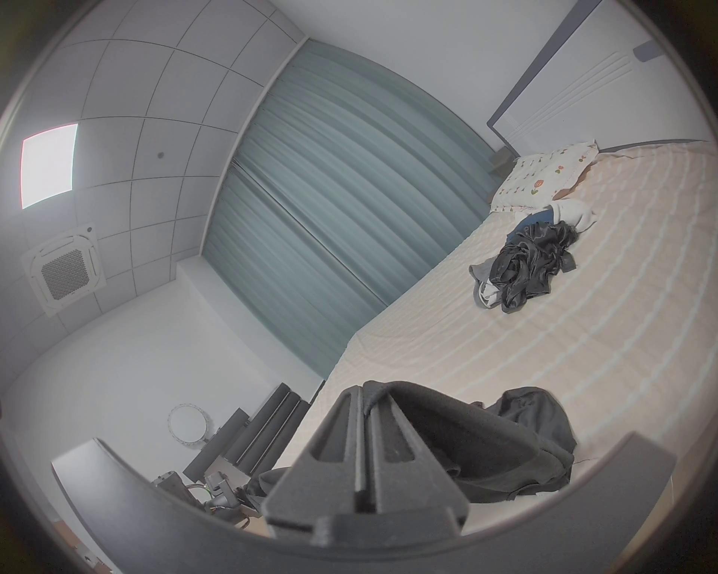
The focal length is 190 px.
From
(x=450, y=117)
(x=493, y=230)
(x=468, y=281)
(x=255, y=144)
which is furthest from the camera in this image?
(x=255, y=144)

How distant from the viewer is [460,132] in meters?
1.218

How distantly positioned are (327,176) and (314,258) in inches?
33.13

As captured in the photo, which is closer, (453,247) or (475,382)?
(475,382)

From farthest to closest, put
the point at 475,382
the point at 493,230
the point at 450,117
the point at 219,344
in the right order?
1. the point at 219,344
2. the point at 450,117
3. the point at 493,230
4. the point at 475,382

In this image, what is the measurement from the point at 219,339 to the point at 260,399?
3.459ft

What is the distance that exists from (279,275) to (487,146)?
252.9cm

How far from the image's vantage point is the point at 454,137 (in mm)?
1250

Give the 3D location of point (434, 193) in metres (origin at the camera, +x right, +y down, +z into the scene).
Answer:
(0.641, -0.790, 1.472)

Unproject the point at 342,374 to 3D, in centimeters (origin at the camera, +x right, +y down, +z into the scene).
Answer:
(-10.0, 55.8, 118.0)

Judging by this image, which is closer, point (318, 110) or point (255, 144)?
point (318, 110)

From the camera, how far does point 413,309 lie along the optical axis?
3.624 feet

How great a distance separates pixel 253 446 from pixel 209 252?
280.3 cm

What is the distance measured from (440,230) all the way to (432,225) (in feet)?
0.269

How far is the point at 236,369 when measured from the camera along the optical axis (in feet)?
7.712

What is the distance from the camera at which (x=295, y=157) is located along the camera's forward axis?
5.501 feet

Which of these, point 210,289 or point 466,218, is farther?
point 210,289

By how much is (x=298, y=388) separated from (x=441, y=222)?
2.660m

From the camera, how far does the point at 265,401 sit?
2.297m

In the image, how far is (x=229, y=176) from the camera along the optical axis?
198.7 cm

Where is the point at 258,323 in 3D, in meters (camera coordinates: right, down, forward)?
(-1.492, 0.535, 2.684)

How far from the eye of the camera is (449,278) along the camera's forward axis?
39.43 inches

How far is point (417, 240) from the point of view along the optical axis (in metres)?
1.661
